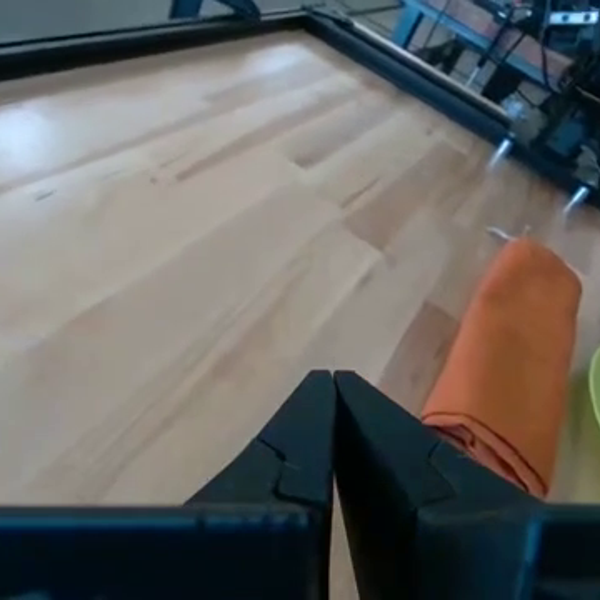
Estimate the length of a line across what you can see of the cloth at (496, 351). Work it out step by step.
Actual size ≈ 7.6 cm
Edge pixels: (457, 334), (567, 383)
Apparent size = √((567 − 457)² + (383 − 334)²) = 120 px
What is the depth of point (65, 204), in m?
0.309
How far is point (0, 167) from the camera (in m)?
0.310
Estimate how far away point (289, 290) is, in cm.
33.1
